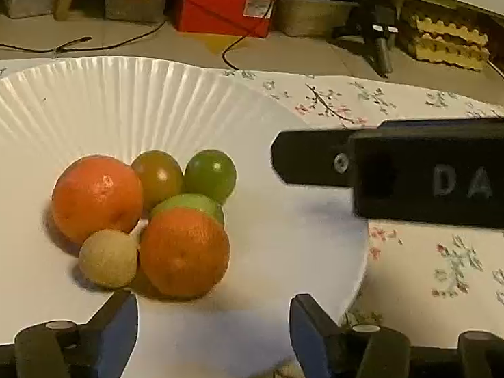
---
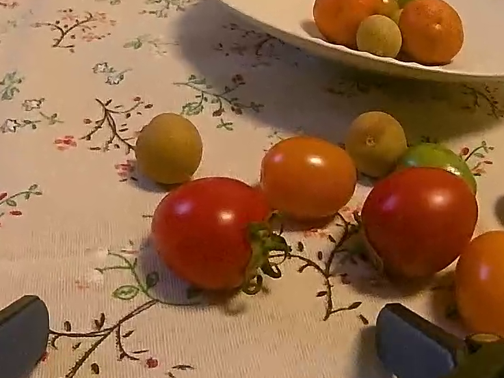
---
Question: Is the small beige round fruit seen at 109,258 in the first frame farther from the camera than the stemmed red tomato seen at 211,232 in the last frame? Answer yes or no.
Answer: yes

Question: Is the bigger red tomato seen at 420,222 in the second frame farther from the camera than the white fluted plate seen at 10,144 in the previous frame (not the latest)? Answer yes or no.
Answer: no

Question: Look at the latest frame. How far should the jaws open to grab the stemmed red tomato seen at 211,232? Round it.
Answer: 4 cm

